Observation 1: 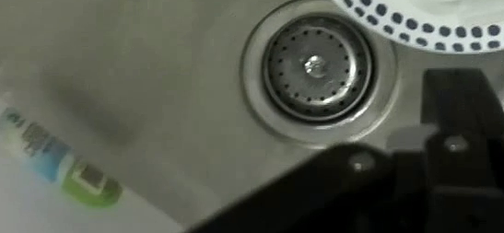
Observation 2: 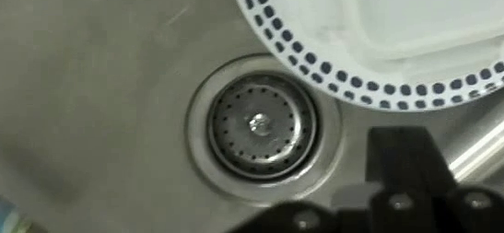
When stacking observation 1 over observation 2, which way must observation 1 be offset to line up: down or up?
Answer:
Down
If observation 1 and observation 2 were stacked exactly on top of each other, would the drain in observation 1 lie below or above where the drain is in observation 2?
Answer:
Above
